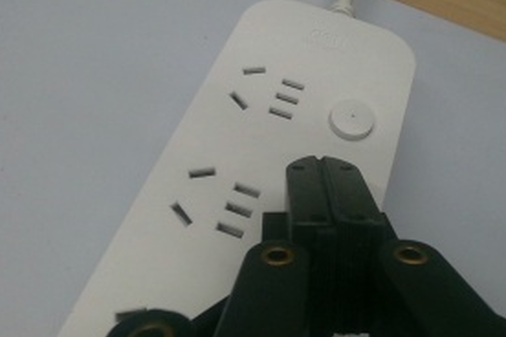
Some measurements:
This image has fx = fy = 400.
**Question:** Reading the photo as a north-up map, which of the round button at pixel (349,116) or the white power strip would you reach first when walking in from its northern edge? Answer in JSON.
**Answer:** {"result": "the round button"}

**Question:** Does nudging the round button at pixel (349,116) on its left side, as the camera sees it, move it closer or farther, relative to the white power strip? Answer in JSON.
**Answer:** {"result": "farther"}

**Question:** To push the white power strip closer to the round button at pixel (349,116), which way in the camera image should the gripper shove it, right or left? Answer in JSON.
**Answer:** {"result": "right"}

